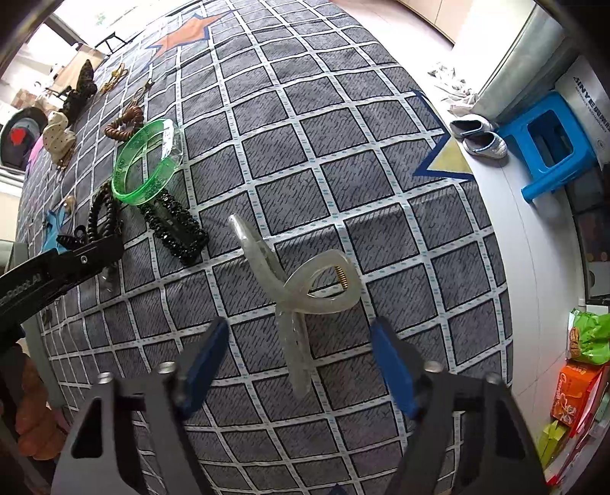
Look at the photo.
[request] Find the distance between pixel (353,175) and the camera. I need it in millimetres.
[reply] about 138 millimetres
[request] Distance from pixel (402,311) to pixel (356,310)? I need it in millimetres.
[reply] about 28 millimetres
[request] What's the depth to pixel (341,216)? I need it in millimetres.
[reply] about 137 millimetres
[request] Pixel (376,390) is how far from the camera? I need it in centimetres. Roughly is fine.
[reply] about 13 centimetres
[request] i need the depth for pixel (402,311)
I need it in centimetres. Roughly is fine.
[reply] about 13 centimetres
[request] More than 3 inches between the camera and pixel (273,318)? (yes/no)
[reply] yes
